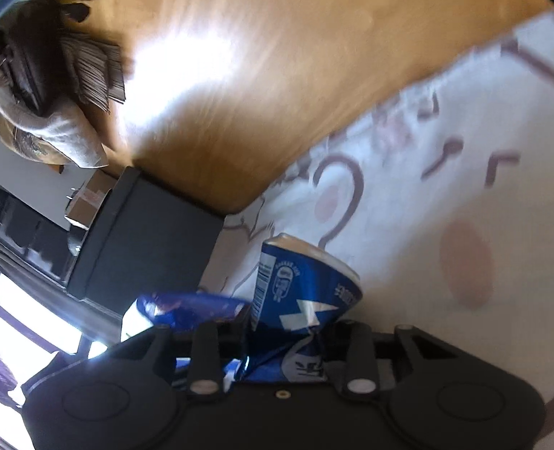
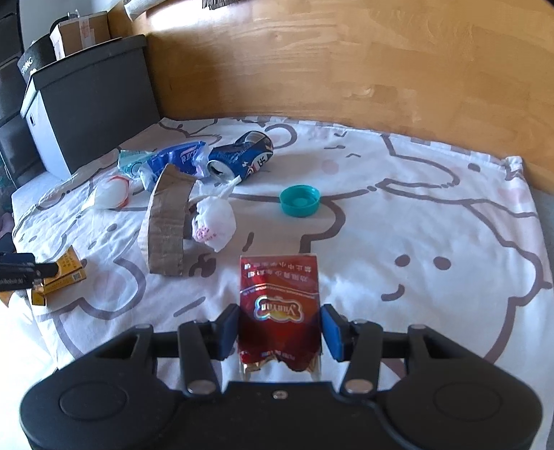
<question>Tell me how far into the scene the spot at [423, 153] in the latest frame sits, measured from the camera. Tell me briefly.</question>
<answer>The spot at [423, 153] in the latest frame sits about 408 millimeters away.</answer>
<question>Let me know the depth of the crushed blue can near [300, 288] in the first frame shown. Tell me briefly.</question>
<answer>Roughly 95 millimeters from the viewpoint.</answer>
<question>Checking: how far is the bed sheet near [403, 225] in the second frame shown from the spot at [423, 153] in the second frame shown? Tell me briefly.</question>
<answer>It's about 208 millimeters.</answer>
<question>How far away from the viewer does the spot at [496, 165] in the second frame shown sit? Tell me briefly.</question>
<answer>I'd say 351 millimeters.</answer>
